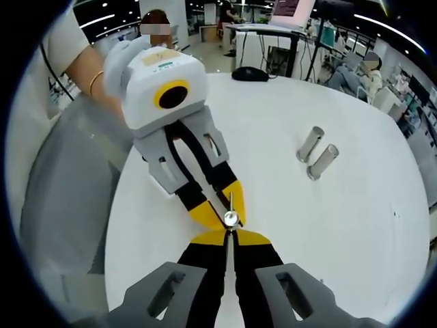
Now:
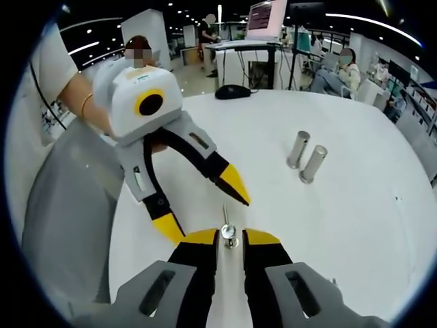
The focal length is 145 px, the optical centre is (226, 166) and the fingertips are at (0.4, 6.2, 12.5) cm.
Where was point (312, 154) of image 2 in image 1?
[323, 152]
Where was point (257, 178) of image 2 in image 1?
[264, 168]
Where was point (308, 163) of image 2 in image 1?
[317, 160]
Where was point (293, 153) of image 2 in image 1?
[305, 147]
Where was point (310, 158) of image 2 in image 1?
[320, 156]
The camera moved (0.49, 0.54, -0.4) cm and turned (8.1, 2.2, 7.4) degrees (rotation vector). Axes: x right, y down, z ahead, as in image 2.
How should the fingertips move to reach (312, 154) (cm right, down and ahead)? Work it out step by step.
Same point in image 1: (323, 152)
Lens distortion: too large to triangulate
Depth ≈ 17.7 cm
Right of the camera ≈ 12.0 cm
Down from the camera ≈ -1.6 cm
Offset = (right, down, depth) − fingertips = (12.0, -1.6, 17.7) − (0.4, 6.2, 12.5) = (11.6, -7.8, 5.2) cm
Is that point where the fingertips would close? no
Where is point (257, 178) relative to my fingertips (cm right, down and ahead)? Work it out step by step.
Same point in image 1: (264, 168)
Lens distortion: small
Corrected for the turn = (264, 168) rotated by (-8.1, -2.2, -7.4) degrees = (260, 184)
Parallax in y = 184 − 178 = 6 px, too small to triangulate
Depth ≈ 21.9 cm
Right of the camera = (x − centre x) × depth ÷ focal length = (257 − 226) × 21.9 ÷ 145 = 4.7 cm
Down from the camera = (y − centre y) × depth ÷ focal length = (178 − 166) × 21.9 ÷ 145 = 1.8 cm
Offset = (right, down, depth) − fingertips = (4.7, 1.8, 21.9) − (0.4, 6.2, 12.5) = (4.3, -4.4, 9.4) cm
Is that point where the fingertips would close? no
